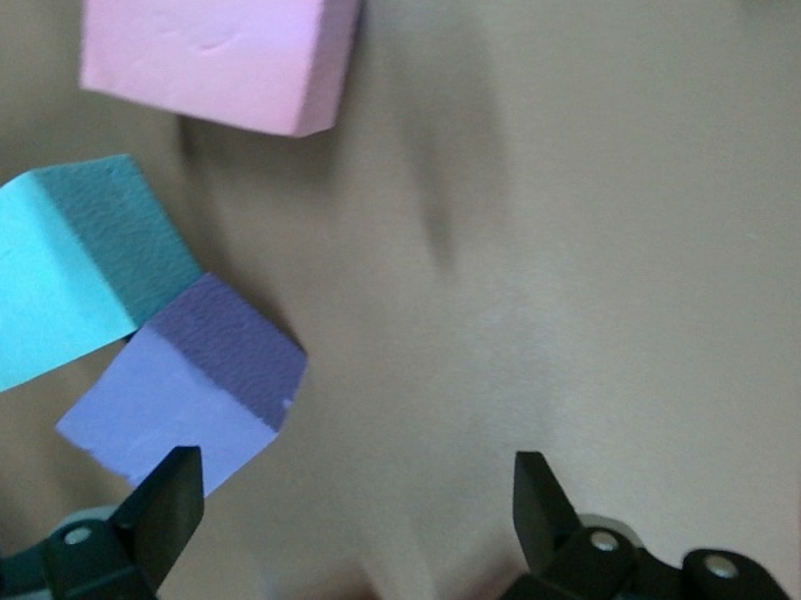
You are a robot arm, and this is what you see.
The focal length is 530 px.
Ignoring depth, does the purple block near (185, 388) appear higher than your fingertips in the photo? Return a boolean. true
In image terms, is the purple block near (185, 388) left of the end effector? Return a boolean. true
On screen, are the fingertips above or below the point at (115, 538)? above
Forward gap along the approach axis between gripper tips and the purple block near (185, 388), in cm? 2.0 cm
